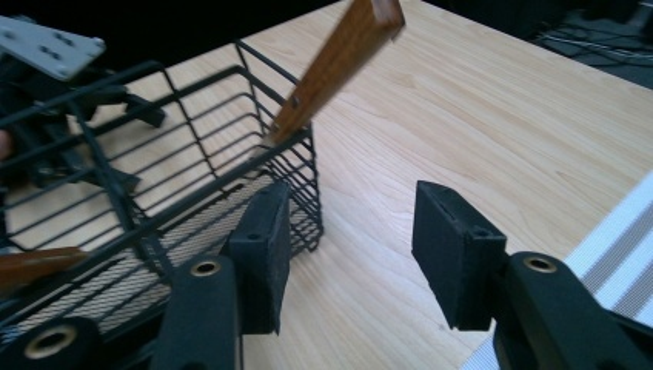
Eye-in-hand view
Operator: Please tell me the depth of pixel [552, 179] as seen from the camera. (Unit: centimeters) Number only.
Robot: 29.0
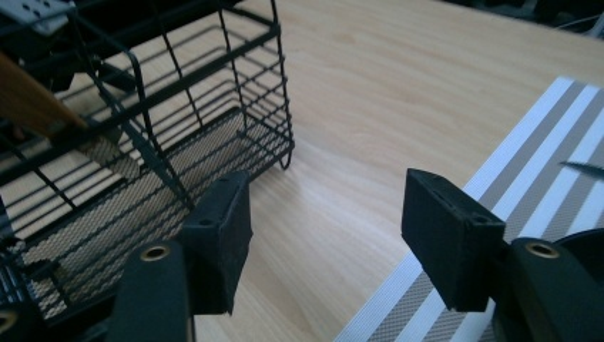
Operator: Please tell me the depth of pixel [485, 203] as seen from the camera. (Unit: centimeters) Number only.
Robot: 23.6
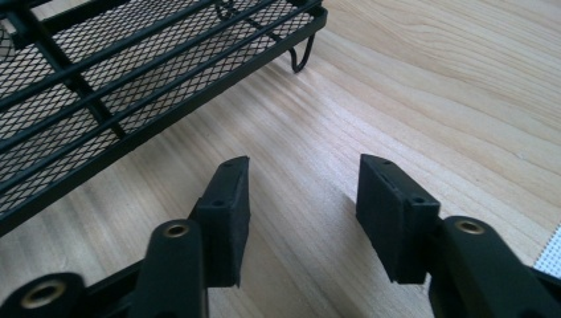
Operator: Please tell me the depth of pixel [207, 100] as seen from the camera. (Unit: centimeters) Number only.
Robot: 10.0
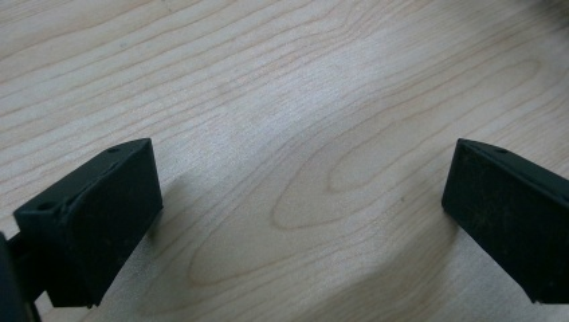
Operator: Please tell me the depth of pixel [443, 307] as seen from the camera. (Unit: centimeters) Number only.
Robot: 9.6
